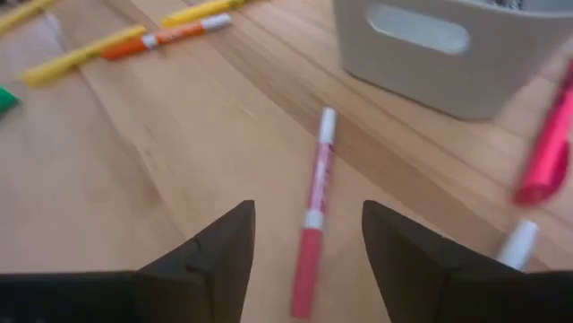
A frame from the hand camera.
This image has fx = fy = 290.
Q: In a horizontally flipped copy of this photo, which side of the red-and-white marker @ 313,220 would the pink marker @ 546,152 be on: right or left?
A: Left
Q: If I nudge the pink marker @ 546,152 horizontally to increase its separation from the gripper, does it move right or left?
A: Right
Q: If you rotated this photo by 180 degrees, would the red-and-white marker @ 313,220 be the lower of the two, compared with the pink marker @ 546,152?
A: No
